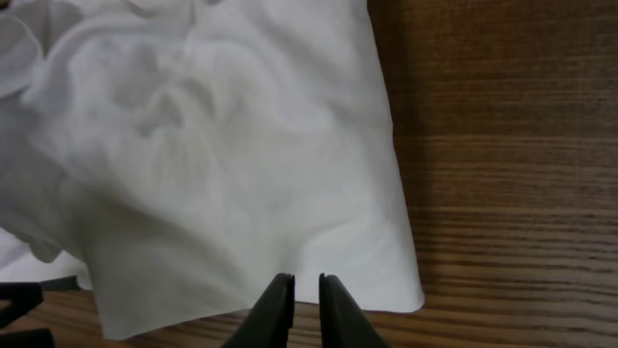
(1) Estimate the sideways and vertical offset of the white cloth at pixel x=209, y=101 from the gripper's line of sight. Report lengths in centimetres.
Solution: 5.4 cm left and 3.5 cm up.
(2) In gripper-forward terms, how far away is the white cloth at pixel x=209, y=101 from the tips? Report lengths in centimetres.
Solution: About 10.2 cm.
